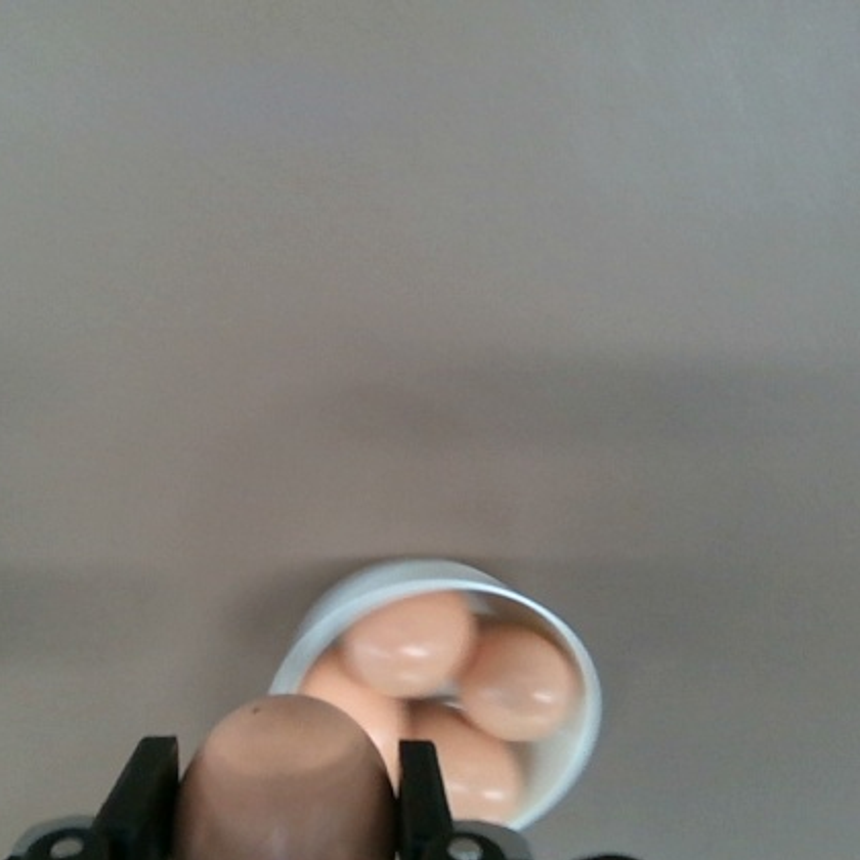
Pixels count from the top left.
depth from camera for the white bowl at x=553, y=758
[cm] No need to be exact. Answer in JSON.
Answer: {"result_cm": 30}
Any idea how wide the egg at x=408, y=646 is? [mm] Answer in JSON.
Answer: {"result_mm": 45}
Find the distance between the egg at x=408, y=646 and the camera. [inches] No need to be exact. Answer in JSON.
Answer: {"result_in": 10}
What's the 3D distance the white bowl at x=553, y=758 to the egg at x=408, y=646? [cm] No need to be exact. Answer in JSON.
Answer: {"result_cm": 8}
